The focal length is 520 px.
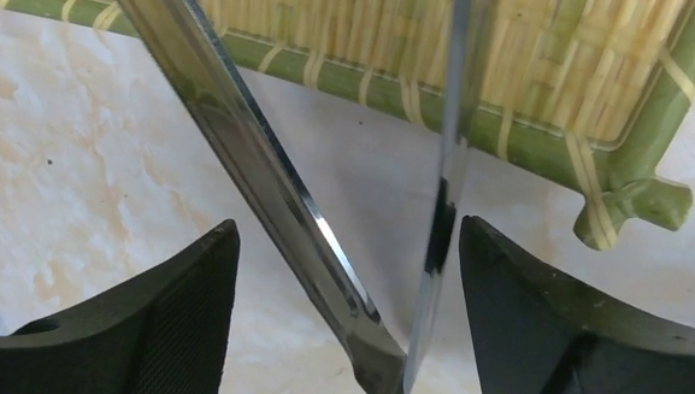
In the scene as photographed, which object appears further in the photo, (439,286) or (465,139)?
(439,286)

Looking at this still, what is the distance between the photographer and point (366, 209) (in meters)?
0.17

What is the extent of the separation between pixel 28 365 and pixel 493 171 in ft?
0.40

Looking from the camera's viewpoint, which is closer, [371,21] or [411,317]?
[371,21]

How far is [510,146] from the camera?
119mm

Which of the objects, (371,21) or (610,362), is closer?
(610,362)

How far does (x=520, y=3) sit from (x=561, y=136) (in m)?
0.03

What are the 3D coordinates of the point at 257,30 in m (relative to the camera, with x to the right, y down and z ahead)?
(-0.025, -0.046, 0.140)

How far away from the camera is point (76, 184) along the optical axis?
0.23m

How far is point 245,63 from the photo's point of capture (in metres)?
0.14

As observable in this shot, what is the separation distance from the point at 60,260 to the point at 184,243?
96 mm

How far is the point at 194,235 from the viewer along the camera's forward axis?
21.8 centimetres

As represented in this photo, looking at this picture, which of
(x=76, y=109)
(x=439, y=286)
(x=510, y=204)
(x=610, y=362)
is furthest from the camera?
(x=76, y=109)

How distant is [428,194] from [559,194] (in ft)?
0.12

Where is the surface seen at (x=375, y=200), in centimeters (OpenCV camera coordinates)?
(0.9, 0.1, 17.1)

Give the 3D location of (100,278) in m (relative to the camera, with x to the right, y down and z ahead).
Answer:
(-0.126, 0.041, 0.269)

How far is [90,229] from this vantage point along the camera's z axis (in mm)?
246

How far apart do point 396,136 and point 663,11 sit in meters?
0.08

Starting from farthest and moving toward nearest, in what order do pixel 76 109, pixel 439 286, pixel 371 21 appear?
pixel 76 109
pixel 439 286
pixel 371 21

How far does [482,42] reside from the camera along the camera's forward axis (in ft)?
0.38

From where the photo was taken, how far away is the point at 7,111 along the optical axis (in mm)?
220

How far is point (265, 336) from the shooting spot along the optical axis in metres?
0.24

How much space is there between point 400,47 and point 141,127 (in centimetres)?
11.3
